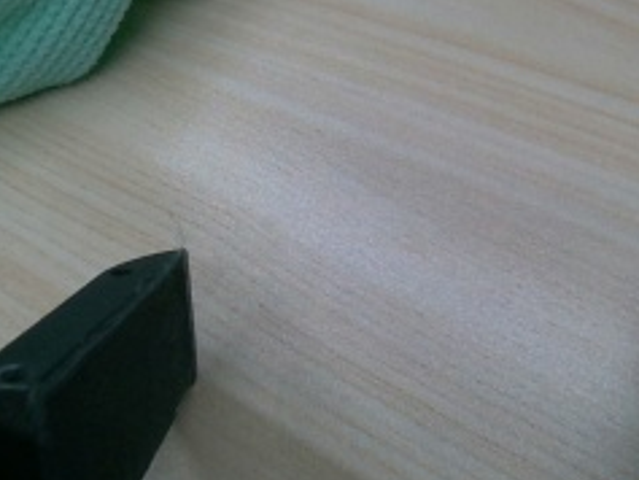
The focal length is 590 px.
Find how much deeper the surface at (49, 39) is than the surface at (578, 465) in this image. Give it in millimeters. Return JSON.
Answer: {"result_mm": 41}
Say the depth of the surface at (295, 365). Give it in millimeters. Return JSON.
Answer: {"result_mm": 101}
Distance of the surface at (262, 117) from the lens? Give it in millimeters. Return JSON.
Answer: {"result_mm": 126}
If I'm looking through this camera, how far away is the surface at (230, 330)? Give it in millimeters. Return JSON.
Answer: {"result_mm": 105}
